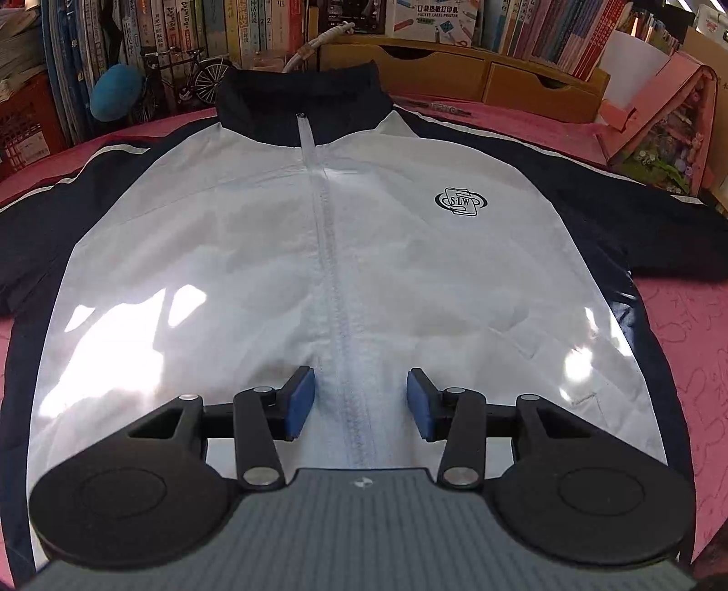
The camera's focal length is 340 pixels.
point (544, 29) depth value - 353 mm
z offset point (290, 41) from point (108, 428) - 203 mm
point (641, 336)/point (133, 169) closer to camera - point (641, 336)
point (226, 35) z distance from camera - 327 mm
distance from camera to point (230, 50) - 342 mm
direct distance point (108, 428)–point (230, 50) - 452 mm
